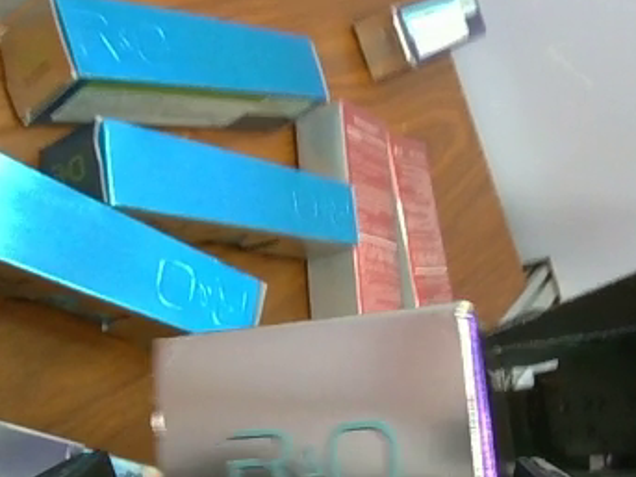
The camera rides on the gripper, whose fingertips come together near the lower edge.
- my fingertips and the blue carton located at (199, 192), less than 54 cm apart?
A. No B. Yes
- B. Yes
